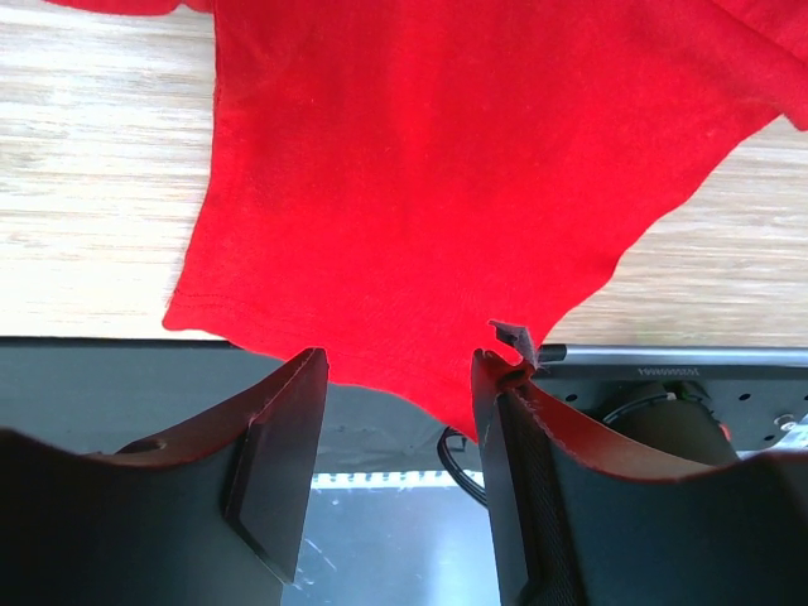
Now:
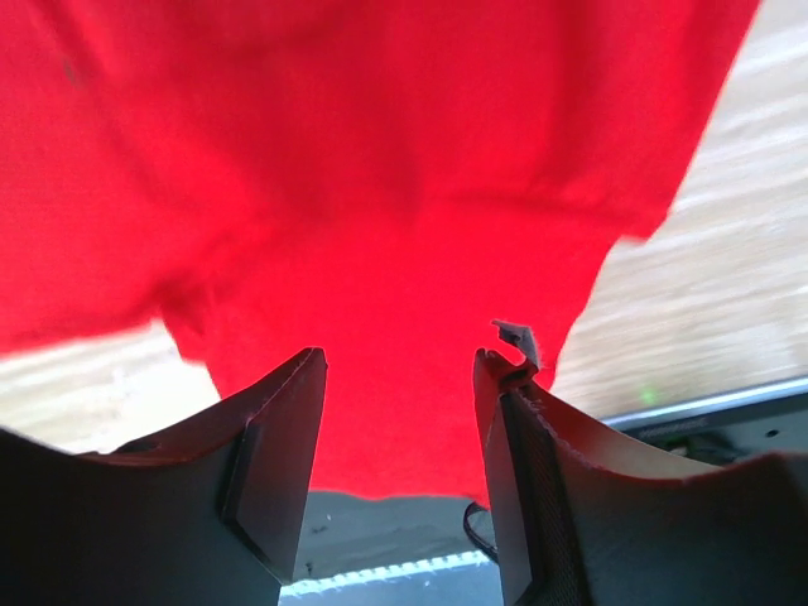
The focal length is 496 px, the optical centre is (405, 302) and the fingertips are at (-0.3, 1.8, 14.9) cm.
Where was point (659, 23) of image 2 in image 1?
out of view
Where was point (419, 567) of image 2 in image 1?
[373, 481]
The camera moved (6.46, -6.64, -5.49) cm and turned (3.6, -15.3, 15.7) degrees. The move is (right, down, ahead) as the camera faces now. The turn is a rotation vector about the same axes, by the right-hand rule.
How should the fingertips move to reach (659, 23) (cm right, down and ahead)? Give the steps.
Match in image 1: out of view, so can't triangulate
Depth by eye ≈ 15.0 cm
Right of the camera ≈ 7.8 cm
Down from the camera ≈ -8.6 cm
From the fingertips = (right, down, depth) − fingertips = (7.8, -8.6, 15.0) − (-0.3, 1.8, 14.9) = (8.1, -10.4, 0.1) cm
Between the fingers? no
